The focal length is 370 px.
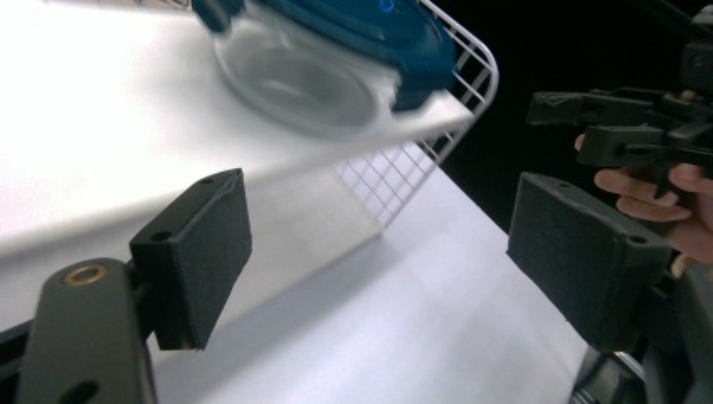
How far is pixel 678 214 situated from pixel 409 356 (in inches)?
10.62

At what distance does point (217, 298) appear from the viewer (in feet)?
0.287

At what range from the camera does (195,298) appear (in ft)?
0.251

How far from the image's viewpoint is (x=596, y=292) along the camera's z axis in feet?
0.262

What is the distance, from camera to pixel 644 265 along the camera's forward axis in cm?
7.3

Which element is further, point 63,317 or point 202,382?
point 202,382

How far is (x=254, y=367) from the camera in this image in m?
0.315

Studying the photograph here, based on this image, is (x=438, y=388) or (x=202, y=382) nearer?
(x=202, y=382)

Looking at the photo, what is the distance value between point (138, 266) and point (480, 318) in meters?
0.470

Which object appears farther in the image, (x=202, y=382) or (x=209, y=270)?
(x=202, y=382)

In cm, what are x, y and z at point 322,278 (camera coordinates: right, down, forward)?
(-3.9, 8.4, 40.5)

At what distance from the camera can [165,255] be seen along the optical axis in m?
0.070

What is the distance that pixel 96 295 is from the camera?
0.061 m

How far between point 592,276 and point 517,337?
458 millimetres

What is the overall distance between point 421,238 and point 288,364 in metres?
0.269

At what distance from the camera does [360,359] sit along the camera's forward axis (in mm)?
364

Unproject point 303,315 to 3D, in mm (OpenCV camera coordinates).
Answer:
(-54, 114, 367)

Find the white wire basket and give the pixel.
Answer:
(491,76)
